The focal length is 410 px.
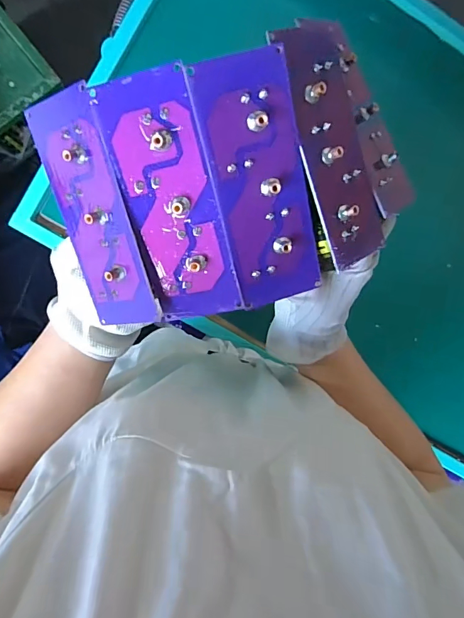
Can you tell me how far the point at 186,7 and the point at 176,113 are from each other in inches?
20.18

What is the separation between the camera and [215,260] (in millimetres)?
256

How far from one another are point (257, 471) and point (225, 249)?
12.9 cm

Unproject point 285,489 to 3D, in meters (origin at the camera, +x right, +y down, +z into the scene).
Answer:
(0.029, 0.097, 0.218)

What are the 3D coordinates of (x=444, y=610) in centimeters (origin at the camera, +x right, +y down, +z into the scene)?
(10.1, 14.3, 18.7)

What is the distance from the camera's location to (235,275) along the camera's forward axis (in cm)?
25.6

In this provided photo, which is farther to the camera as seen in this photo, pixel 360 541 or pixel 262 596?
pixel 360 541

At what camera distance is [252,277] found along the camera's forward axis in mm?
260

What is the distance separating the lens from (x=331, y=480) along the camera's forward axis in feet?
0.736

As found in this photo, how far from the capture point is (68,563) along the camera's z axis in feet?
0.600

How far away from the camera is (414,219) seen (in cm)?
91.1

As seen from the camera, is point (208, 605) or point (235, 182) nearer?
point (208, 605)

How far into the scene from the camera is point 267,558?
193 millimetres

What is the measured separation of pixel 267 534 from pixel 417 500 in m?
0.097

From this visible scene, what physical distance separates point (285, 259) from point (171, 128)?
0.099 meters

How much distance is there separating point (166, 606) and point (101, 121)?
240mm

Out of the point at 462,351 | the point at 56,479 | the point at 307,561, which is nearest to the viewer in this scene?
the point at 307,561

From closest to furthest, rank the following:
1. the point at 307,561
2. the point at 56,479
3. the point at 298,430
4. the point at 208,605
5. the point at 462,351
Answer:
the point at 208,605, the point at 307,561, the point at 56,479, the point at 298,430, the point at 462,351

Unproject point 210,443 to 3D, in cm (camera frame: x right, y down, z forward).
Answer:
(-1.2, 7.6, 23.1)

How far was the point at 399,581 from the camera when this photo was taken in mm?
192

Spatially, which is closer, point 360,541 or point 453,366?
point 360,541

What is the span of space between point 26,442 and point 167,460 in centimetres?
16.6

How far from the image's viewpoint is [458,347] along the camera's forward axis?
0.852m
